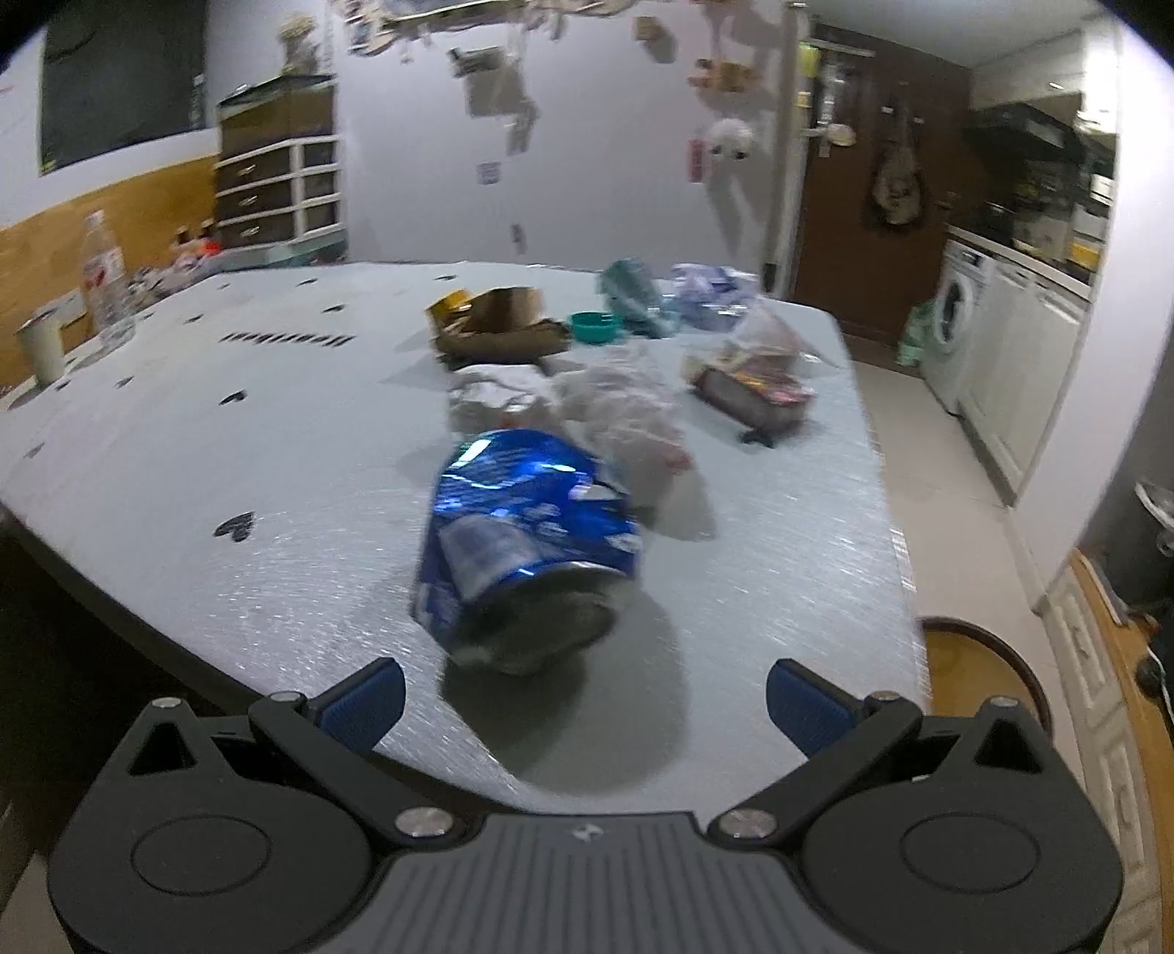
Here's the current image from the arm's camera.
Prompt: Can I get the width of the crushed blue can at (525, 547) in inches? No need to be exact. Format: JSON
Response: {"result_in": 3}

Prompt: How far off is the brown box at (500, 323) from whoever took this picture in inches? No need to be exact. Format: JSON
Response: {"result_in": 17}

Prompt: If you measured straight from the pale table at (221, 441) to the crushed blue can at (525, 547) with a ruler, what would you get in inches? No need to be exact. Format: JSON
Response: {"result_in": 12}

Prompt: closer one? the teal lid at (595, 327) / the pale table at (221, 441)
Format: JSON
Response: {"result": "pale table"}

